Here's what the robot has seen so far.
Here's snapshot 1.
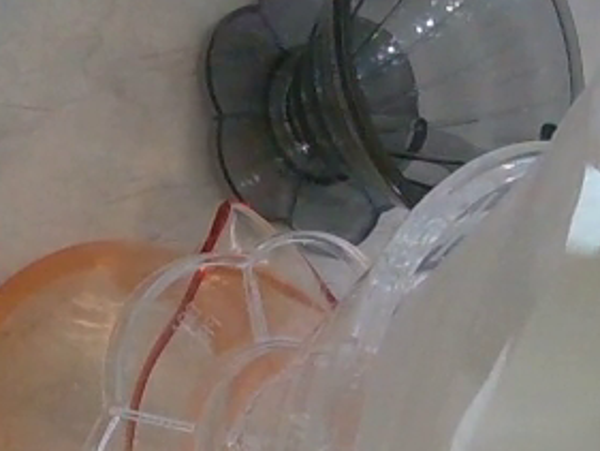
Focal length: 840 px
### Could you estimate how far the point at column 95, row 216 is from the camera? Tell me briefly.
257 mm.

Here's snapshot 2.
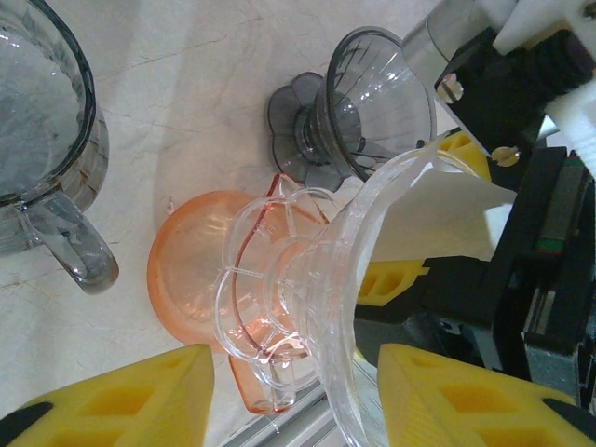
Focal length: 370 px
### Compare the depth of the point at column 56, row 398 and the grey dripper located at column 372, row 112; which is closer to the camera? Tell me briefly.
Should be the point at column 56, row 398.

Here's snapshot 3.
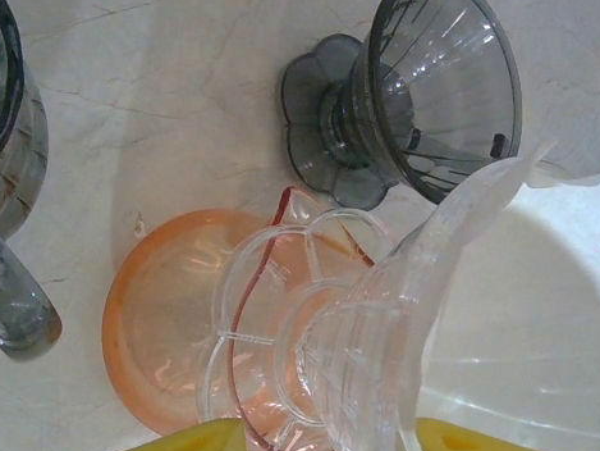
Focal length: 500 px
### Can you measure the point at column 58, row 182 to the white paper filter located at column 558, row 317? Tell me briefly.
About 187 mm apart.

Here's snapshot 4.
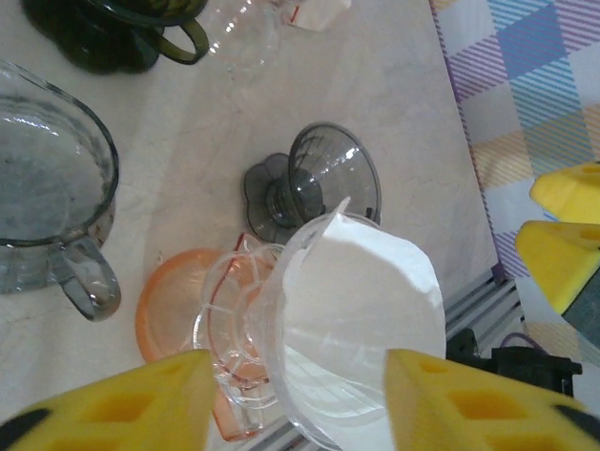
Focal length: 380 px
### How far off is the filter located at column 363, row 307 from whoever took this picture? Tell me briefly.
Estimated at 203 mm.

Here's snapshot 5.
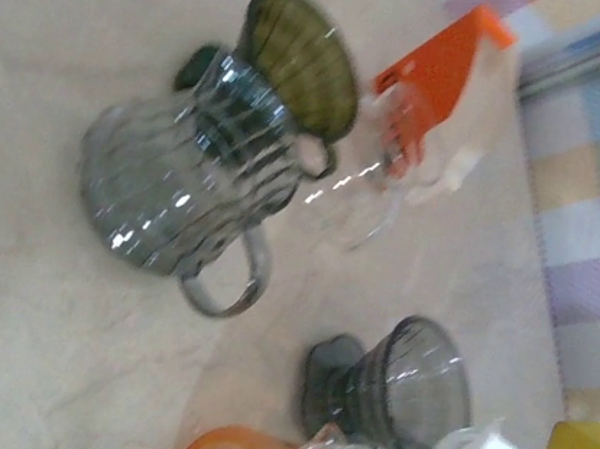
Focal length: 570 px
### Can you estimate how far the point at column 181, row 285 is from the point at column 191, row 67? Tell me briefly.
About 152 mm.

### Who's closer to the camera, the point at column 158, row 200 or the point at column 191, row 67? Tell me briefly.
the point at column 158, row 200

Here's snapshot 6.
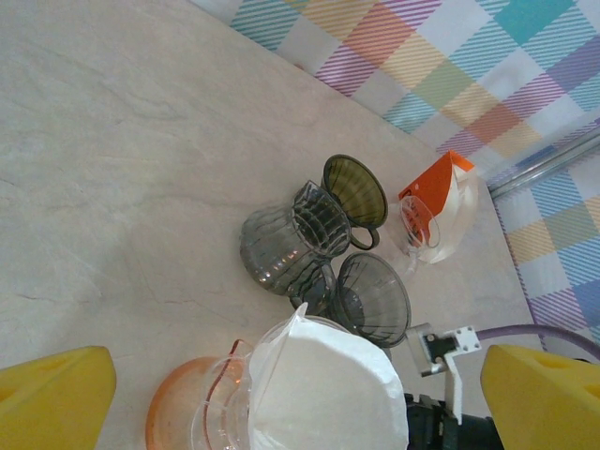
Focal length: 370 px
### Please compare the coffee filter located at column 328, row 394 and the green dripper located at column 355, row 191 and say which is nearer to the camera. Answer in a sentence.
The coffee filter is nearer the lens.

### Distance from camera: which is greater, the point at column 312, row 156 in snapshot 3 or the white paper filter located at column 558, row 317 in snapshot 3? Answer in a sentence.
It would be the point at column 312, row 156 in snapshot 3.

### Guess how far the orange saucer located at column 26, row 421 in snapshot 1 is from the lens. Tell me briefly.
Approximately 233 mm.

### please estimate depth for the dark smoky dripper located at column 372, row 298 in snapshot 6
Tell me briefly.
423 mm.

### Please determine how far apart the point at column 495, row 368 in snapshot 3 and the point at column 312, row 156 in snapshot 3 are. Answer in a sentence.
The distance is about 153 mm.

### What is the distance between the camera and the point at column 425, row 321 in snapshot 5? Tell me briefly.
396 mm or so.

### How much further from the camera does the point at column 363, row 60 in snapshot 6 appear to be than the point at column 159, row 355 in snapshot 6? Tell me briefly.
Close to 342 mm.

